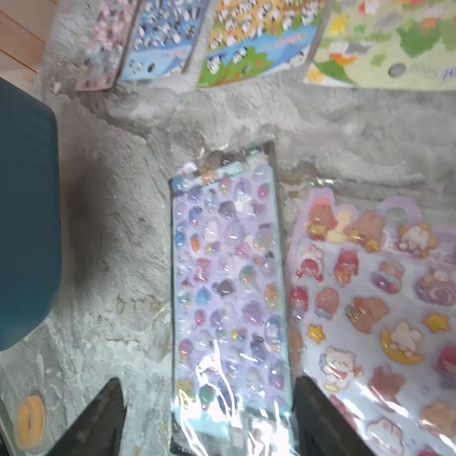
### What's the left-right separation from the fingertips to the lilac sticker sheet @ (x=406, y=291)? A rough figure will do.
right: 93 mm

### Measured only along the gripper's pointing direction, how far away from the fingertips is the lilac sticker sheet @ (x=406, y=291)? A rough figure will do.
approx. 45 mm

